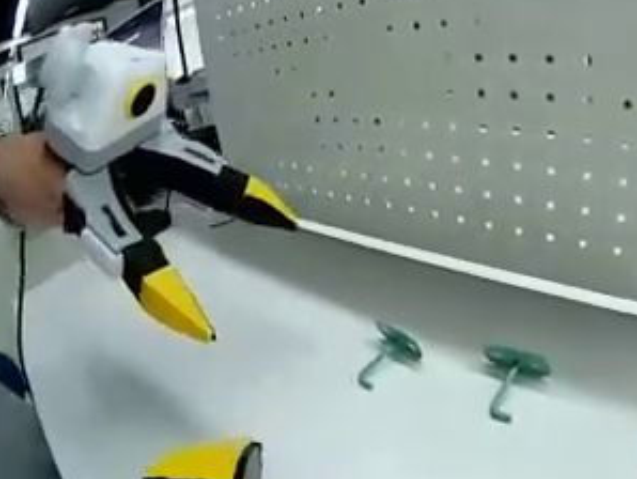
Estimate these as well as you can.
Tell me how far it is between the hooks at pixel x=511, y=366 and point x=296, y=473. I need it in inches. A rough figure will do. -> 6 inches
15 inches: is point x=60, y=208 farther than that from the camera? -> no
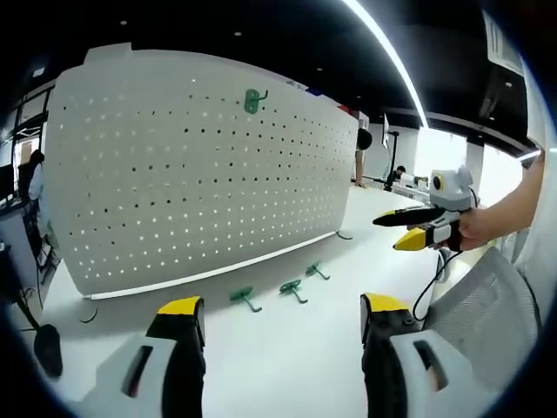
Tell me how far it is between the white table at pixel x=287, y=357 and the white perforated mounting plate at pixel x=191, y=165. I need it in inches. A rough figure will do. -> 12 inches
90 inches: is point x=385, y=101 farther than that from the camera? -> yes
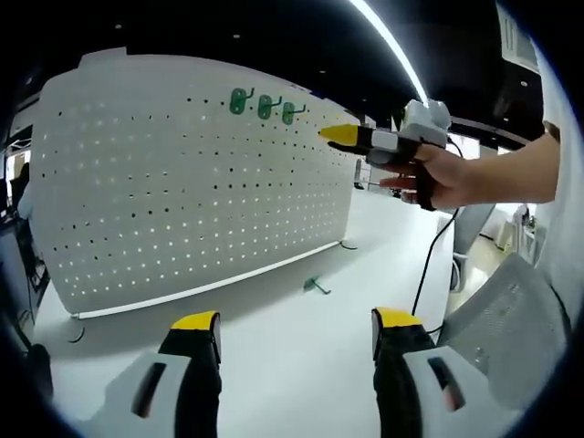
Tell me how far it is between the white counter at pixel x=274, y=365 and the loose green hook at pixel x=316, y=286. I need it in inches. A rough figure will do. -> 8 inches
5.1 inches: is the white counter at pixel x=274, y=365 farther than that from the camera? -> yes
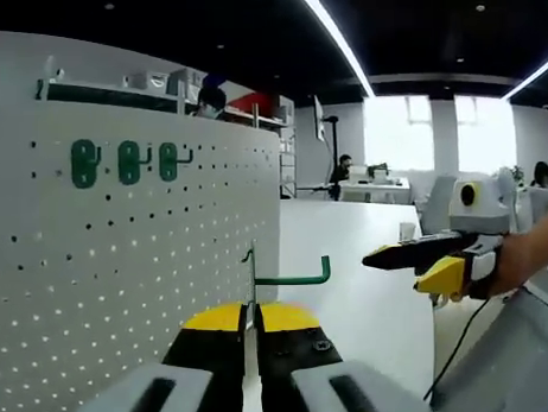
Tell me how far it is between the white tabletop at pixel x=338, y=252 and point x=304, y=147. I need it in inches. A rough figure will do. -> 187 inches
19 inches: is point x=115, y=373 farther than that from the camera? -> no
